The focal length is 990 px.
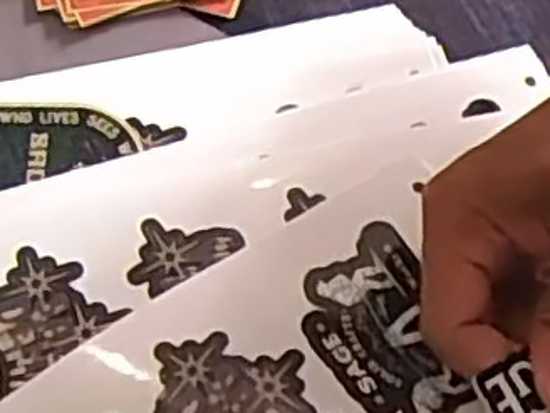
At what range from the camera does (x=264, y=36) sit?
1.422 feet

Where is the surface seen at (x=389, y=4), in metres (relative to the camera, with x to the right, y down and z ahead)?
(0.051, -0.090, 0.446)

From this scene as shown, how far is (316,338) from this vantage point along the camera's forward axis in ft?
1.17

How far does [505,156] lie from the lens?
32.4cm

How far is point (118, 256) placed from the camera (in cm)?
36.9

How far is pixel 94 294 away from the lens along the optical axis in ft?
1.19

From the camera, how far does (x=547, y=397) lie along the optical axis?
12.16 inches

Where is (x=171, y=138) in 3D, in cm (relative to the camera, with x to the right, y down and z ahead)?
(-4.2, -2.7, 39.7)

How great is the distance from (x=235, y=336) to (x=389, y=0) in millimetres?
189

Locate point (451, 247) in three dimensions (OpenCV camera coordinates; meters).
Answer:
(0.056, 0.013, 0.320)

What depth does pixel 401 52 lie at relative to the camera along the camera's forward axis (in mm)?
424

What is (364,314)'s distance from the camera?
14.41 inches

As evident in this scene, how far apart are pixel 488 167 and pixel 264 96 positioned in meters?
0.12

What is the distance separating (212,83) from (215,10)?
5.4cm

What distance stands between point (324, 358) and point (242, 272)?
0.04 meters

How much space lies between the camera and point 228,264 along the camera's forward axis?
369 mm
